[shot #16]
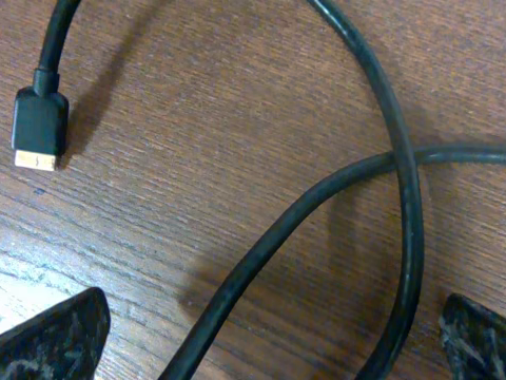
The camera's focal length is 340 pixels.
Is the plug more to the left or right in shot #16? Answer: left
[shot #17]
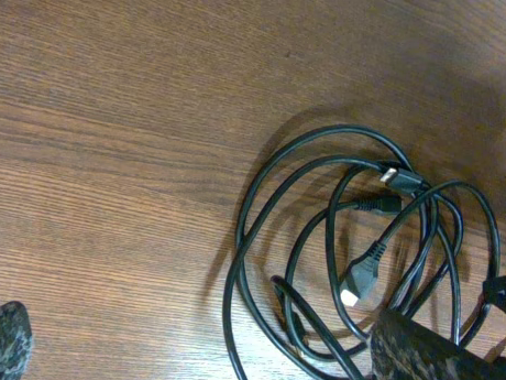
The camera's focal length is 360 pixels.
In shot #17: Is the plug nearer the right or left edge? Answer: right
